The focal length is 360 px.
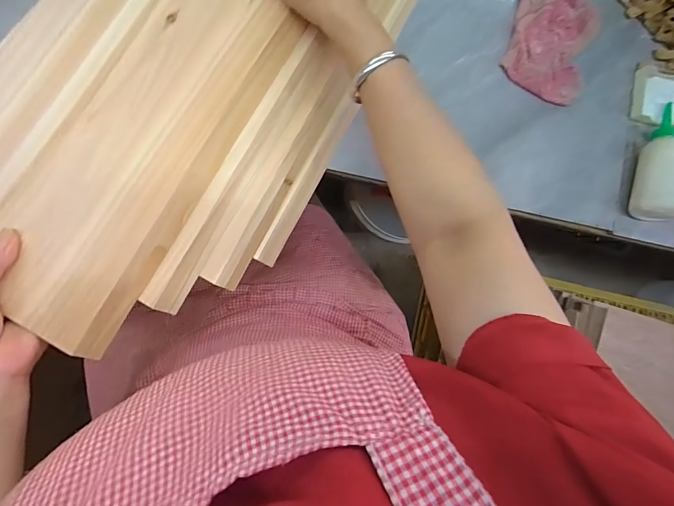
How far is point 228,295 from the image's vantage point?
1.714 ft

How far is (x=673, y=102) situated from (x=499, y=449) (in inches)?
22.43

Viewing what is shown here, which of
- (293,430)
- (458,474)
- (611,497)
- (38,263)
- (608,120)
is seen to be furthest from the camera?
(608,120)

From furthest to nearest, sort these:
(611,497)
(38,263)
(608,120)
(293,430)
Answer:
(608,120) → (38,263) → (293,430) → (611,497)

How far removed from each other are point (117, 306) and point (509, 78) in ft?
1.67

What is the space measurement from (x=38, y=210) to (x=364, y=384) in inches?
13.06

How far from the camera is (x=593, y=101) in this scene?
0.45 meters

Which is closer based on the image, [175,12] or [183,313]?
[175,12]

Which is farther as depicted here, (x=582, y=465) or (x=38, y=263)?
(x=38, y=263)

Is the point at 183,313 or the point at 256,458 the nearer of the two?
the point at 256,458

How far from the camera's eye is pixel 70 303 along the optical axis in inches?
13.28

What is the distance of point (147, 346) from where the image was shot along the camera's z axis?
496 mm

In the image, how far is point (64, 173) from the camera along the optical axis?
1.107 ft

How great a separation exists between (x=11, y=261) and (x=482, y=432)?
38.9 centimetres

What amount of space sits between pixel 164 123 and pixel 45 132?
10.4cm

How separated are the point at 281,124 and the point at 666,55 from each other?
20.04 inches

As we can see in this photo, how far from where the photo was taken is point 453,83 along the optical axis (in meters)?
0.44

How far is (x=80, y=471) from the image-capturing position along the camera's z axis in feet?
0.68

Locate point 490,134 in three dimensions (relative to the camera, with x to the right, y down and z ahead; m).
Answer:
(0.197, -0.152, 0.449)

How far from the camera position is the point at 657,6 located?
0.45m

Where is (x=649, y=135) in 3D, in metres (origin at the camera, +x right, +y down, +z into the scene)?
(0.414, -0.156, 0.458)

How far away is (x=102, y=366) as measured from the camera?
50.1cm

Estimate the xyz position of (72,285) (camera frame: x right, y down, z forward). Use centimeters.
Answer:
(-23.6, 2.7, 33.8)
